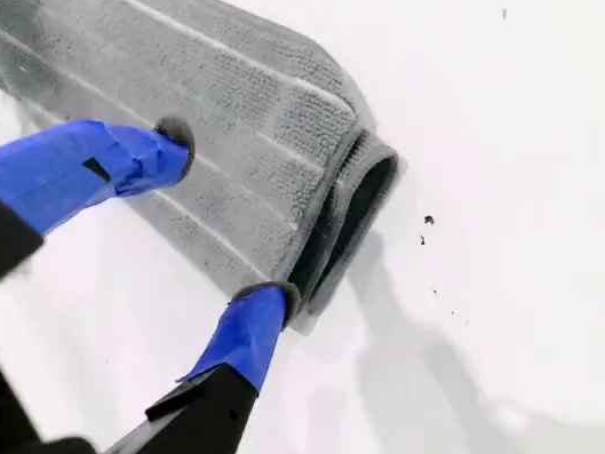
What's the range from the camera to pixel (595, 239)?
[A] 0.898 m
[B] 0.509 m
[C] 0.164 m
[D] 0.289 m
C
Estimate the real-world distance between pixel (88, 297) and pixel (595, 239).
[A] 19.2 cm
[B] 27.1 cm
B
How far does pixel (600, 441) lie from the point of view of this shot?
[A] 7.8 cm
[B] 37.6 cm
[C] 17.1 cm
C
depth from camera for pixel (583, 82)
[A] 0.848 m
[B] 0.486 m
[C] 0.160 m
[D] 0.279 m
C
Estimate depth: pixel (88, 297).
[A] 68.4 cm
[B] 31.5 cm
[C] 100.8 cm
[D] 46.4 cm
B
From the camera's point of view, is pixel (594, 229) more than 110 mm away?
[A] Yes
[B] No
A
